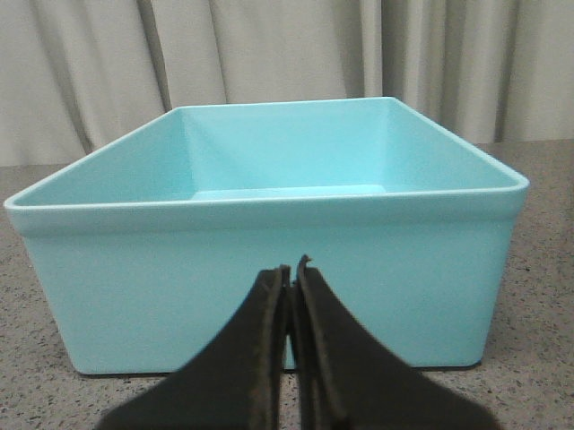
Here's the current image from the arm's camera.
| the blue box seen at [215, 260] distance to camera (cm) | 20 |
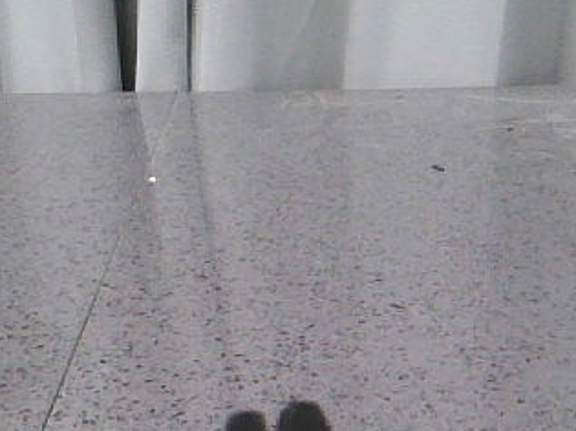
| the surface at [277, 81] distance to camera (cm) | 70 |
